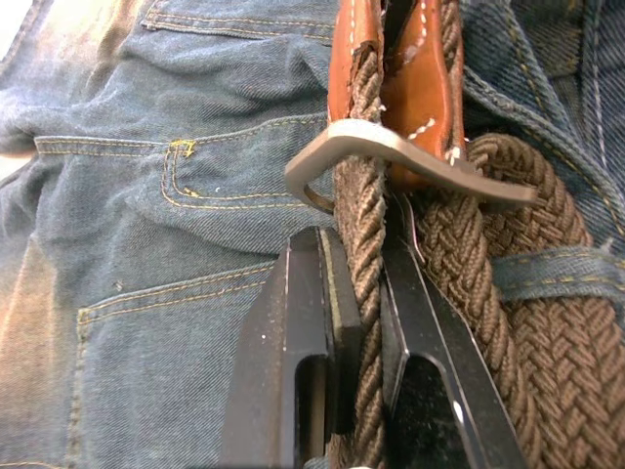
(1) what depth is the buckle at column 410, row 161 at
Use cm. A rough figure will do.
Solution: 7 cm
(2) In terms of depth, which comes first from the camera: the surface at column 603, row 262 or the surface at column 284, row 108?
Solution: The surface at column 603, row 262
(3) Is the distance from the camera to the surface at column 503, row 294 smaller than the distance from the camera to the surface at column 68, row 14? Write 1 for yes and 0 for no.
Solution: 1
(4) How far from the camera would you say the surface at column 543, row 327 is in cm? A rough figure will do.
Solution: 8 cm
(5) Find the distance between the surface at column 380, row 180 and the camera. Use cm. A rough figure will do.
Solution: 7 cm
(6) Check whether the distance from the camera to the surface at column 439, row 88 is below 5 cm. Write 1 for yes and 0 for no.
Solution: 0
